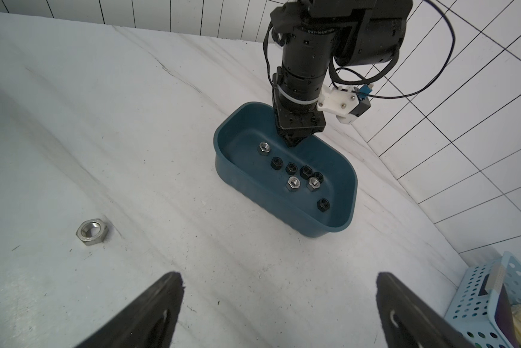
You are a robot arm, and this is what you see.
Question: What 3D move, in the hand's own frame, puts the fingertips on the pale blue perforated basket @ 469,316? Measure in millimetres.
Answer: right 300mm; down 248mm; forward 127mm

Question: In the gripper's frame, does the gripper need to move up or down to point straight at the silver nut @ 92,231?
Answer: down

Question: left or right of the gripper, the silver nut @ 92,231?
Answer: left

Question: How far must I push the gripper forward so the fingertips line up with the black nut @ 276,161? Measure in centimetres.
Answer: 29.9cm

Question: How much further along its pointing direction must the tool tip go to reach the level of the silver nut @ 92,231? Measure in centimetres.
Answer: 11.4cm

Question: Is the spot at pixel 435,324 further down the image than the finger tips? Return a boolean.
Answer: true

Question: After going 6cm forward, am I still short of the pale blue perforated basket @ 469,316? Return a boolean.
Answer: true

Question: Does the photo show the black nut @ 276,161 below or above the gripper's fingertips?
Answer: above

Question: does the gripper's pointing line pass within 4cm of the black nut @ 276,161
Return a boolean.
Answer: false

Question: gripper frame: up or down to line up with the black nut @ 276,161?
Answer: down

